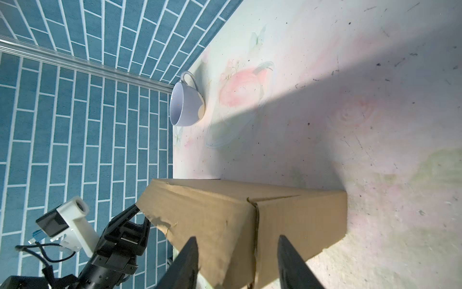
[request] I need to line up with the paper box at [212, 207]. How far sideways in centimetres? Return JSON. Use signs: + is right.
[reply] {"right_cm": -1.8}
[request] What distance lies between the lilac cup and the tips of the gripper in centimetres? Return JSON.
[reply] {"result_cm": 41.0}
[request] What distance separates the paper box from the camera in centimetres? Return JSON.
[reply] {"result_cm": 13.4}
